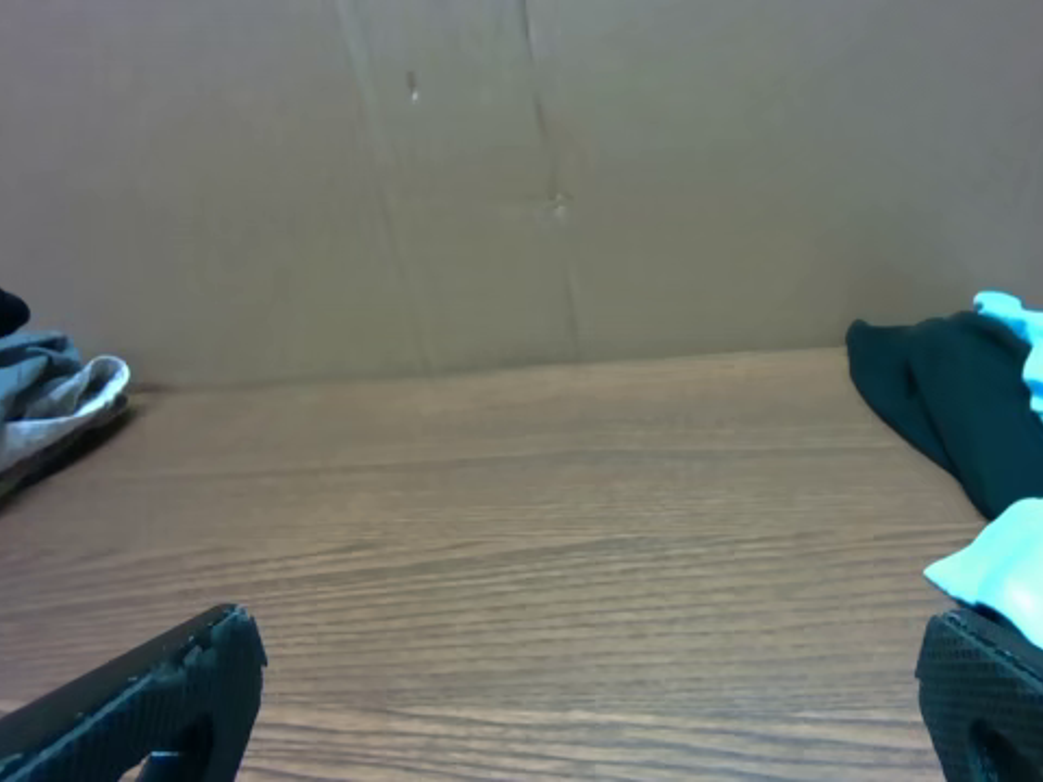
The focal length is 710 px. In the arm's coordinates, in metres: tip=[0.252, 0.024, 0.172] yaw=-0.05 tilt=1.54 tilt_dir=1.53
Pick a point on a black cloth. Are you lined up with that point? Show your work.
Black cloth: at (935, 370)
Going straight down, the gripper lands: below the picture
Error right in the picture ≈ 0.213 m
Error up in the picture ≈ 0.364 m
Picture right, in the arm's axes = (cos(yaw), sin(yaw)) = (cos(-0.05), sin(-0.05)) = (0.999, -0.050)
Picture up, in the arm's axes = (-sin(yaw), cos(yaw)) = (0.050, 0.999)
Move = error right × picture right + error up × picture up = 0.213 × (0.999, -0.050) + 0.364 × (0.050, 0.999) = (0.231, 0.353) m
Goal = tip + move = (0.252, 0.024) + (0.231, 0.353) = (0.483, 0.377) m
Length of the move = √(0.231² + 0.353²) = 0.422 m
Lined up (within 0.02 m)? 0.422 ≥ 0.02, so no
